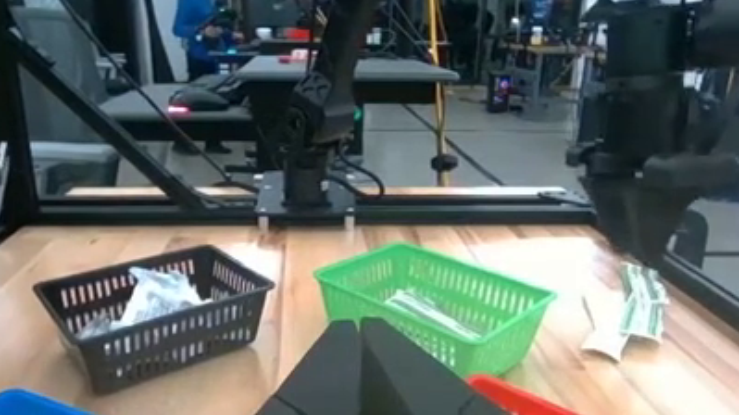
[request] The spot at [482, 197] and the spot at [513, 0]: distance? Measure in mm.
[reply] 3785 millimetres
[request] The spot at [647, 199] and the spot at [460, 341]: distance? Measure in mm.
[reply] 204 millimetres
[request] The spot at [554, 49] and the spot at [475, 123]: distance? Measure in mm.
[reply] 758 millimetres
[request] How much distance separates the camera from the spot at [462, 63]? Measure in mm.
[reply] 4370 millimetres
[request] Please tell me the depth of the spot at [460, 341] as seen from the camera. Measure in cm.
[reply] 39.4 centimetres
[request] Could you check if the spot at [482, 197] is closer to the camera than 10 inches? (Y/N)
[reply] N
